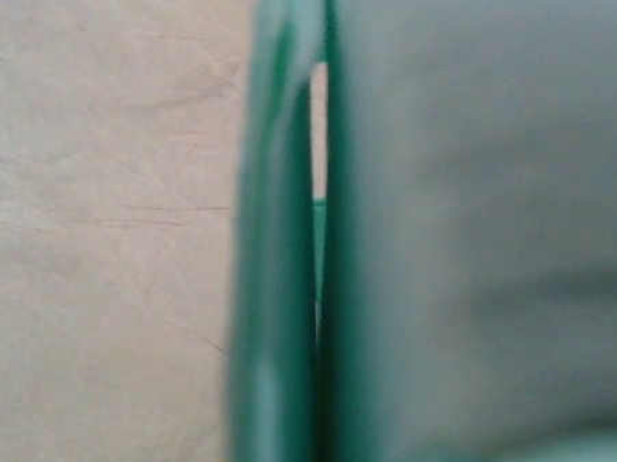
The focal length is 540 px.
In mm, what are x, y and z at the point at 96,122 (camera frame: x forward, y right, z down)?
(209, -81, -41)

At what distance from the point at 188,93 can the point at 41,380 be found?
5.18 inches

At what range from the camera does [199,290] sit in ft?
0.623

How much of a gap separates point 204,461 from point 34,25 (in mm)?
182

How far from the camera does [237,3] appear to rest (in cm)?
27.7

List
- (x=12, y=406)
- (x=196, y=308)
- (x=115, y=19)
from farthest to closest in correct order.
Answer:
(x=115, y=19) > (x=196, y=308) > (x=12, y=406)

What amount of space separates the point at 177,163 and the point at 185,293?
0.056m

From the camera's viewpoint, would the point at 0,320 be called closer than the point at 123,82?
Yes

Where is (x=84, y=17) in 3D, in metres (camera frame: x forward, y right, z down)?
(0.233, -0.095, -0.090)

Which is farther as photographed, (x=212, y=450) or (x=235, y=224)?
(x=235, y=224)

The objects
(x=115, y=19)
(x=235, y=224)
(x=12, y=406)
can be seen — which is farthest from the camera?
(x=115, y=19)

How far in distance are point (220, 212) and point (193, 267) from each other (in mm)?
27

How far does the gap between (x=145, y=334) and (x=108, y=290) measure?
19 millimetres

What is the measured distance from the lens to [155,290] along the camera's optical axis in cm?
18.4

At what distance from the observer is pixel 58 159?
0.195 metres

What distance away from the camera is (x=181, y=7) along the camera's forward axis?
0.260 meters

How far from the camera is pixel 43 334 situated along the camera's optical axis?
0.163 metres

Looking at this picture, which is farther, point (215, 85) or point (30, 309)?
point (215, 85)

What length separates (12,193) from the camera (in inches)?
7.17

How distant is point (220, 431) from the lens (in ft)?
0.551

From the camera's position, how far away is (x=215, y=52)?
9.97 inches

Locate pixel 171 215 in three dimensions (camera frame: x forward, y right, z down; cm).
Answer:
(20.1, -5.1, -0.6)

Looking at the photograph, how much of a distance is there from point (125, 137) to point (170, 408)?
105 mm
